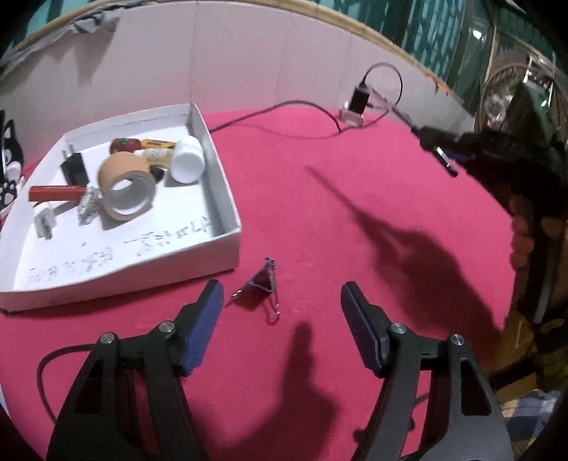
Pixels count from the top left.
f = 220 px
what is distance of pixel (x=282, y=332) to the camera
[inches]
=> 5.4 inches.
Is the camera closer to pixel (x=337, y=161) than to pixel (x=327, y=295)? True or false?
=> False.
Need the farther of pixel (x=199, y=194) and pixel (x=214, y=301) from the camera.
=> Pixel (x=199, y=194).
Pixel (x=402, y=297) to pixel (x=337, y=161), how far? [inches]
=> 8.8 inches.
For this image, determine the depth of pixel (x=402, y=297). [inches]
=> 6.7 inches.
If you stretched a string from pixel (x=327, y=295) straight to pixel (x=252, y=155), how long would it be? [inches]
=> 8.3 inches.
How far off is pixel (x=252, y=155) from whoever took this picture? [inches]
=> 11.3 inches.
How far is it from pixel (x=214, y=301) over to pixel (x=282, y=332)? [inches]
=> 2.3 inches.
